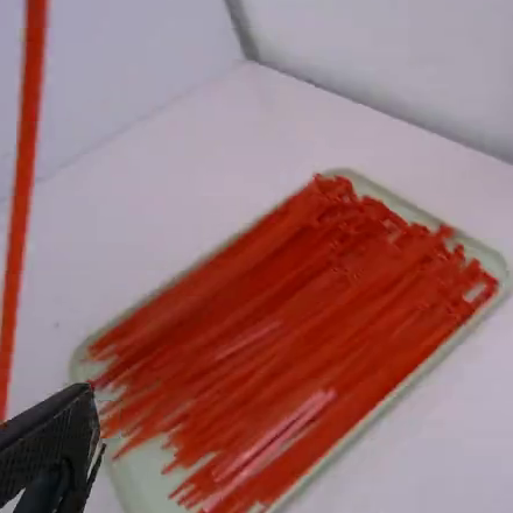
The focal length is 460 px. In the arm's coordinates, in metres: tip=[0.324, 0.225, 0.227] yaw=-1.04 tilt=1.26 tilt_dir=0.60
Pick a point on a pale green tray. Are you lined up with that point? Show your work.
Pale green tray: at (142, 489)
Where the gripper would land if lowered straight down: below the image
Gap right in the image ~ -0.203 m
Gap up in the image ~ 0.074 m
Image right, in the arm's axes = (cos(yaw), sin(yaw)) = (cos(-1.04), sin(-1.04)) = (0.506, -0.862)
Image up, in the arm's axes = (-sin(yaw), cos(yaw)) = (0.862, 0.506)
Move = gap right * image right + gap up * image up = -0.203 * (0.506, -0.862) + 0.074 * (0.862, 0.506) = (-0.039, 0.212) m
Target = tip + move = (0.324, 0.225) + (-0.039, 0.212) = (0.285, 0.437) m
Distance to move = sqrt((-0.039)**2 + 0.212**2) = 0.216 m
Lined up (within 0.02 m)? 0.216 >= 0.02, so no
